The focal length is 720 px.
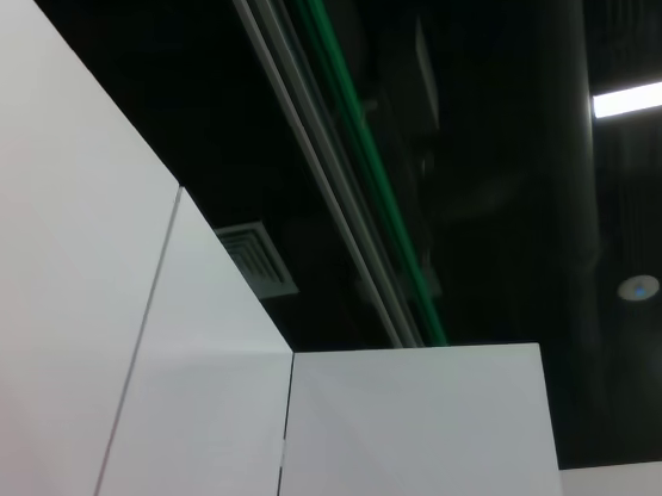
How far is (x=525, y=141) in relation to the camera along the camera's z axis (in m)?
2.898

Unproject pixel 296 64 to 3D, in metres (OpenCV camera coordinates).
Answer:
(-0.106, -0.560, 2.239)

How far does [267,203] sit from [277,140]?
335mm

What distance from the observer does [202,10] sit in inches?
89.57

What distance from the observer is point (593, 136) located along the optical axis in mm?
2903

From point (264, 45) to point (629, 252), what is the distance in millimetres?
2438

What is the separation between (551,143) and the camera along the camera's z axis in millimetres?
2822

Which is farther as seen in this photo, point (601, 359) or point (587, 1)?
point (601, 359)

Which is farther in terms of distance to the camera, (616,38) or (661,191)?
(661,191)

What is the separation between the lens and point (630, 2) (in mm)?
2484

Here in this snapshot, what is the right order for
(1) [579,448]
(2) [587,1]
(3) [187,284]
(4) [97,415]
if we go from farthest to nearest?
(1) [579,448], (2) [587,1], (3) [187,284], (4) [97,415]

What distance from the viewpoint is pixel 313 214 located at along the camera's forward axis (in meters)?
2.957

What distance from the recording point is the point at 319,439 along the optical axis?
1.097 m

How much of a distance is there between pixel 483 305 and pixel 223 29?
214.2cm

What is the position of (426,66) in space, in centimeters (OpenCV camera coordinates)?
(33.1, -63.1, 254.5)

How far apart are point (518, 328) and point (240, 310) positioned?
10.625ft

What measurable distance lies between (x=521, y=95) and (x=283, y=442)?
1979 mm

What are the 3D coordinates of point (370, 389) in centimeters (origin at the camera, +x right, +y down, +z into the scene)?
(6.2, 22.2, 113.6)

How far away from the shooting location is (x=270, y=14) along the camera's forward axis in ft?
6.938

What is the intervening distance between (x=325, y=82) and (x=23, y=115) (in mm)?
1762

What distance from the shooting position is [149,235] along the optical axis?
0.822 meters

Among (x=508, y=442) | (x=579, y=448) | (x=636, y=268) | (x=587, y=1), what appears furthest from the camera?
(x=579, y=448)

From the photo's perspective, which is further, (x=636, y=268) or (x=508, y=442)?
(x=636, y=268)
